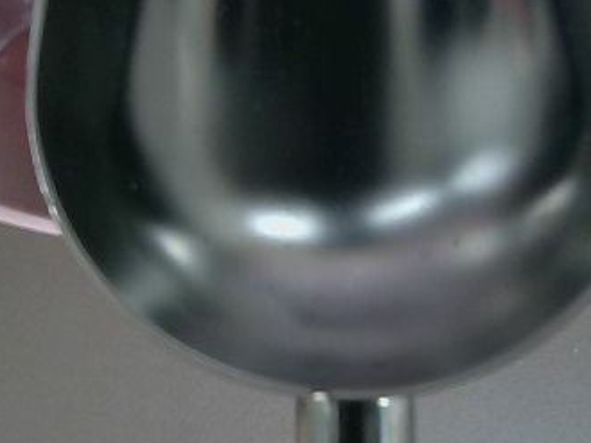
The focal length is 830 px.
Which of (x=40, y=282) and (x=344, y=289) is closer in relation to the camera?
(x=344, y=289)

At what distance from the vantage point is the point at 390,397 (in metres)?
0.111

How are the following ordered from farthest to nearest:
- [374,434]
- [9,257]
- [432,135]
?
[9,257], [432,135], [374,434]

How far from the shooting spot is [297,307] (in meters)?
0.122

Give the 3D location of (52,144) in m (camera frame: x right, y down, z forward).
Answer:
(-0.035, -0.011, 0.120)

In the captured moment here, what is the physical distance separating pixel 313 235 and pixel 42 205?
2.19 inches

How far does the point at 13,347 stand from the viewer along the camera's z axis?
0.844ft

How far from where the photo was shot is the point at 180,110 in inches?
5.10

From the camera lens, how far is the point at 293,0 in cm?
13.1

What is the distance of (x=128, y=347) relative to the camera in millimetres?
261

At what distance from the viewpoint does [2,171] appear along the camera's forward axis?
15.4 cm

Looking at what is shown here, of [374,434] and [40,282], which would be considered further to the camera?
[40,282]

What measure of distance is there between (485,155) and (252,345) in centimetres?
4.6

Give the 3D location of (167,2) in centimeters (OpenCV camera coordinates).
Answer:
(-2.0, -3.5, 13.1)

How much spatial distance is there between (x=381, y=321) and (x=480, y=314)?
14 millimetres

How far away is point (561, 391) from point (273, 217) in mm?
191

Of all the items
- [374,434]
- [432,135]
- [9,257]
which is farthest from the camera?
[9,257]

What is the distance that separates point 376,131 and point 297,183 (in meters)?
0.015

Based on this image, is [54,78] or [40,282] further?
[40,282]

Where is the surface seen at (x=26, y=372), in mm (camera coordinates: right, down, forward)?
(-85, 48, 261)

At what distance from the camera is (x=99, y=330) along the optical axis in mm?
258

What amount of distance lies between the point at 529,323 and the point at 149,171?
0.060 metres

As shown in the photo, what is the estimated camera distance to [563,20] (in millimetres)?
129
